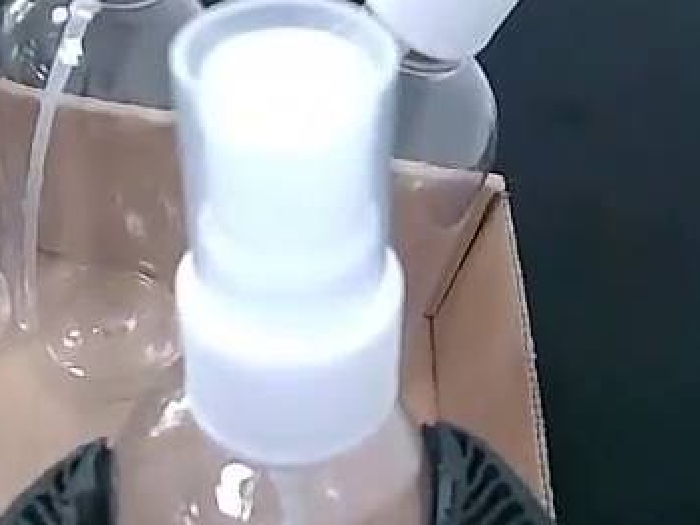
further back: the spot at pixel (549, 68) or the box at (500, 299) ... spot at pixel (549, 68)
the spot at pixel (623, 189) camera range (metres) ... 0.283
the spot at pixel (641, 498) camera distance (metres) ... 0.217
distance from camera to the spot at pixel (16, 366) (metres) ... 0.202
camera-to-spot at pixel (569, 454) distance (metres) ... 0.222
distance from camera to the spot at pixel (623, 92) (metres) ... 0.314
